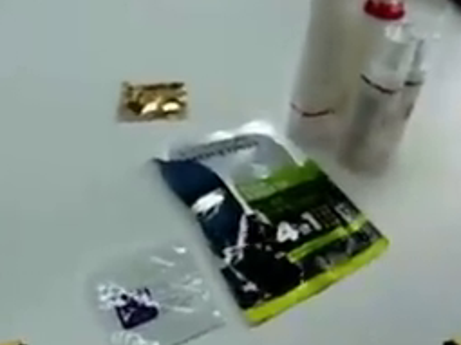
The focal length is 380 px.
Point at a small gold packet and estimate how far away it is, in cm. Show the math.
Pixel: (145, 102)
Edges: (120, 101), (187, 101)
Apparent size = 187 - 120 = 67 px
Real size ≈ 6.5 cm
Depth = focal length · real size / apparent size = 380 · 6.5 / 67 = 36.9 cm
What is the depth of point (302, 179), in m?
0.291
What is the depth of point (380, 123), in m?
0.270
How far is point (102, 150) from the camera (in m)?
0.301
